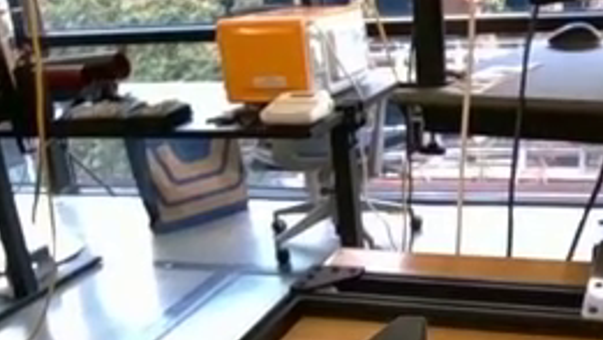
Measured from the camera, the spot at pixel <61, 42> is 399.2 cm away.
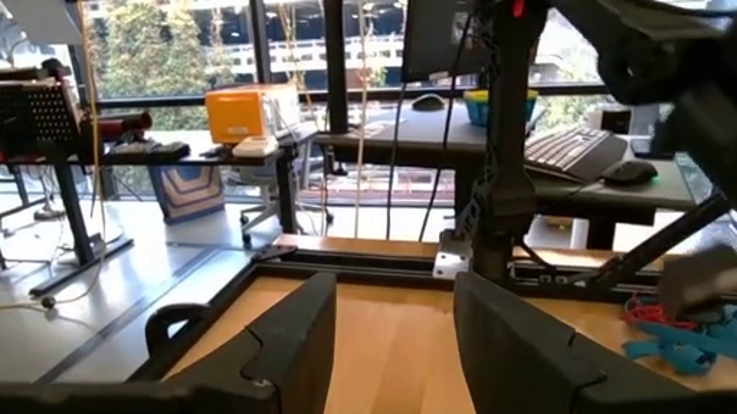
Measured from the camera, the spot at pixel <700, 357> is 48.8 cm away.
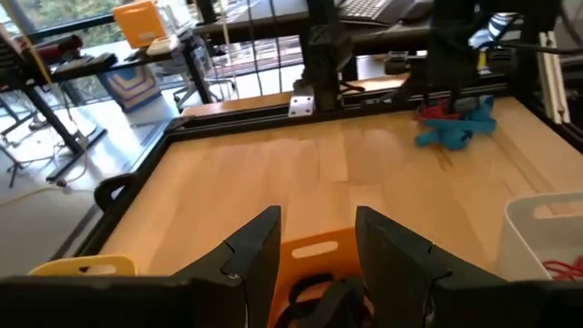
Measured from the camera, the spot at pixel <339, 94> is 59.6 cm away.
